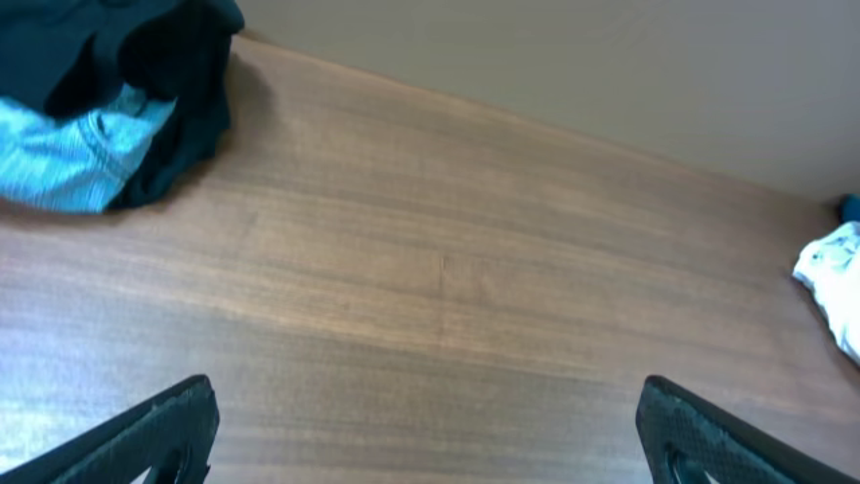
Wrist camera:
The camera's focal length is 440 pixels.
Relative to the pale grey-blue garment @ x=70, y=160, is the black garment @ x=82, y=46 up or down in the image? up
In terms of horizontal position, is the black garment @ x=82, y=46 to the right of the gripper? no
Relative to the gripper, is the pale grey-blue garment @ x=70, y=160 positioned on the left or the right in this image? left
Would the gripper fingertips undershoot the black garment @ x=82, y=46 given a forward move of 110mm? yes
